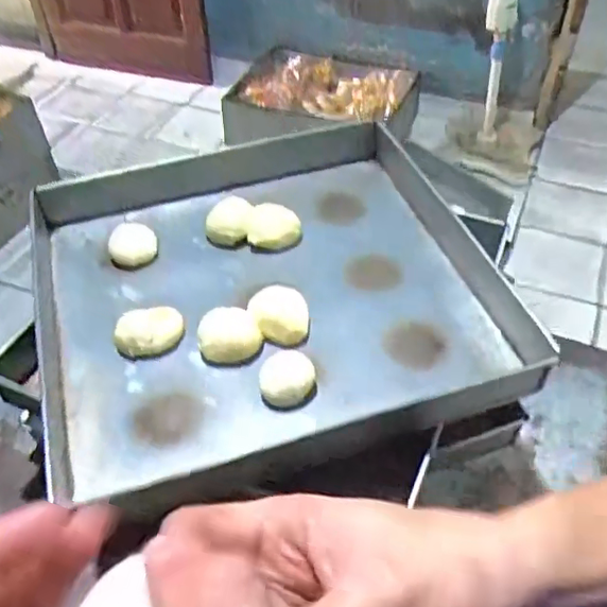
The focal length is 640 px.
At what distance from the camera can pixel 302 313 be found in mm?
704

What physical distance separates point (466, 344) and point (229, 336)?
9.82 inches

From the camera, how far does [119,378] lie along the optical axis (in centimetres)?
66.5

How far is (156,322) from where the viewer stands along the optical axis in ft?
2.212

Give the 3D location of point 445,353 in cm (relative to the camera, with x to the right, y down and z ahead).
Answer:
(14.7, 5.2, 67.0)

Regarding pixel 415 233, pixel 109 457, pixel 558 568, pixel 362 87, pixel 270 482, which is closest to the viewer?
pixel 558 568

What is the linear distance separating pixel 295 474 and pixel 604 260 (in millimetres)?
1990

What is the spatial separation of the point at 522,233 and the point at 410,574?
2225 millimetres

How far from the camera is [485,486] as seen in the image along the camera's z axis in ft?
2.556

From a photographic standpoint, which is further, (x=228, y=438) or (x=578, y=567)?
(x=228, y=438)

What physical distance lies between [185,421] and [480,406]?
0.282m

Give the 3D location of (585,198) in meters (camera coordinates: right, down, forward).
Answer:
(1.139, -0.423, 2.604)

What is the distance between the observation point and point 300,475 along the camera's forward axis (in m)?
0.561

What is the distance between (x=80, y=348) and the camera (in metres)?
0.700

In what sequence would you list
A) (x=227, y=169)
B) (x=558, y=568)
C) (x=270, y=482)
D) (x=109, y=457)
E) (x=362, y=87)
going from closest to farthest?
1. (x=558, y=568)
2. (x=270, y=482)
3. (x=109, y=457)
4. (x=227, y=169)
5. (x=362, y=87)

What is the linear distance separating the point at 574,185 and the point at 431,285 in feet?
7.129

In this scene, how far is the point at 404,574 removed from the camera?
0.213 metres

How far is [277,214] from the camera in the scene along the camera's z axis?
0.815 metres

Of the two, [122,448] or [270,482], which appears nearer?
[270,482]

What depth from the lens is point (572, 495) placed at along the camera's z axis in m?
0.264

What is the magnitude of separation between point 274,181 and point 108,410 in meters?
0.399

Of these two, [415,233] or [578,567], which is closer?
[578,567]

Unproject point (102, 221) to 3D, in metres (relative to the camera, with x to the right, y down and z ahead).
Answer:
(-0.268, -0.110, 0.858)
